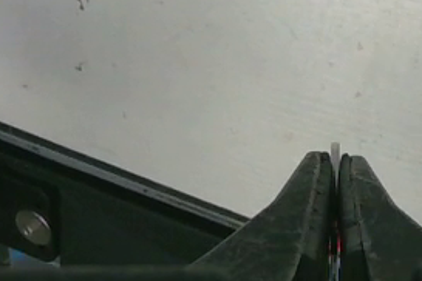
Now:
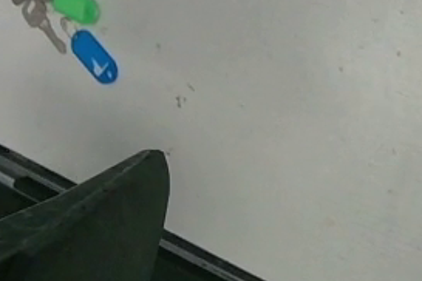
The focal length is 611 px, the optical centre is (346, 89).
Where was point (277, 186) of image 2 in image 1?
[218, 97]
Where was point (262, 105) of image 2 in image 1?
out of view
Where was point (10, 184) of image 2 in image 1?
out of view
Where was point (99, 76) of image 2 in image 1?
out of view
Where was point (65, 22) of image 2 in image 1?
out of view
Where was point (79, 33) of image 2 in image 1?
out of view
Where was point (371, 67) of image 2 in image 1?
out of view
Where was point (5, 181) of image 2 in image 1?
out of view
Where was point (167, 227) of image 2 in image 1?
[93, 154]
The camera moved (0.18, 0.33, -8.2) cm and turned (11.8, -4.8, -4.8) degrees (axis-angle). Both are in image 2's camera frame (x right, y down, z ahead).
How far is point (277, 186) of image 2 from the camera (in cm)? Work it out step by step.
In image 1: (218, 97)
Lens distortion: small
Without the rotation = (218, 97) rotated by (-11.8, 4.8, 4.8) degrees = (263, 215)
Shift in y = 215 − 186 = 29 px
Pixels from centre = 215 − 89 = 126 px
Depth = (focal length × move down − pixels from centre × move ahead) / shift = (611 × 0.33 − 126 × (-8.2)) / 29 = (201.63 − (-1033.2)) / 29 = 1234.83 / 29 = 42.6 cm
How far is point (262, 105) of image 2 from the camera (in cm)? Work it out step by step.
In image 1: out of view, so can't triangulate
Depth ≈ 41.4 cm
